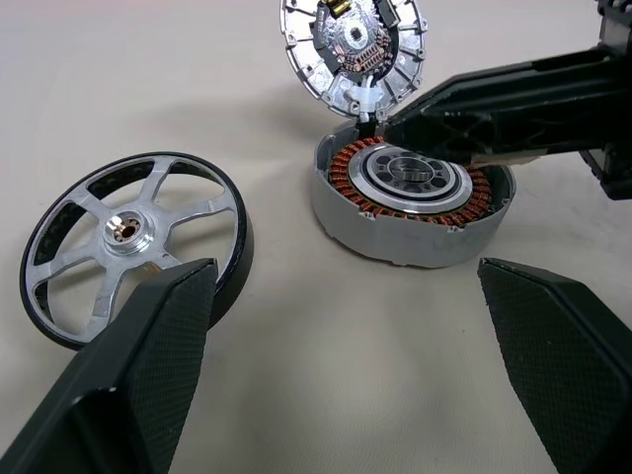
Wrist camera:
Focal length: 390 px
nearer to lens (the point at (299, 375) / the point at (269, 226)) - The point at (299, 375).
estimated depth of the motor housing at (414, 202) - 16.8 centimetres.
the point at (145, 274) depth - 16.1 centimetres.
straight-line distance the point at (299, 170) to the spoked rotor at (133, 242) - 10.2 centimetres.
